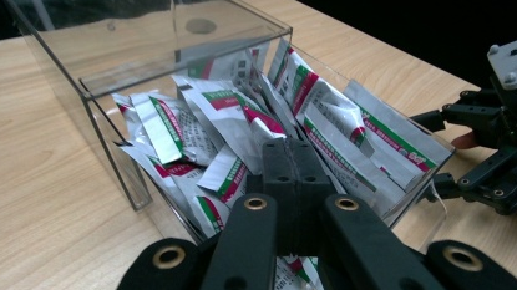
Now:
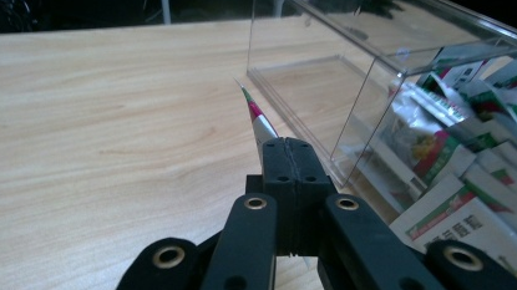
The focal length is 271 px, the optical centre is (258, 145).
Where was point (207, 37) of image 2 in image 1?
[15, 57]
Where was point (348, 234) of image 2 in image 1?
on the gripper
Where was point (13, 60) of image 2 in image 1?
out of view
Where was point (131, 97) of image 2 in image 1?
out of view
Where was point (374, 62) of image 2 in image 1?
[71, 86]
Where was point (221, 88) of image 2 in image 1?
[16, 120]
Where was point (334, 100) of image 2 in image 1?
[86, 124]
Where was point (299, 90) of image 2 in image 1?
[75, 113]
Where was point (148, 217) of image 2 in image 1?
out of view
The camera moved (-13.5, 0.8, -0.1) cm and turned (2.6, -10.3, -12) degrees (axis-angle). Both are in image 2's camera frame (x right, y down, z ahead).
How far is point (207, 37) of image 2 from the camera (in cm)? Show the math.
Match in image 1: (15, 57)
Lens distortion: small
With the camera's turn undone = (15, 57) rotated by (-2.6, 10.3, 12) degrees = (112, 43)
Shift in x = 112 - 207 = -95 px
Pixels from centre = 112 - 258 = -146 px
Depth = (focal length * move right - pixels from centre * move ahead) / shift = (271 * (-13.5) - (-146) * (-0.1)) / (-95) = (-3658.5 - 14.6) / (-95) = -3673.1 / (-95) = 38.7 cm
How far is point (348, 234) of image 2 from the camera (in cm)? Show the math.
Match in image 1: it moves with the camera, so can't triangulate
Depth by eye: about 6.1 cm
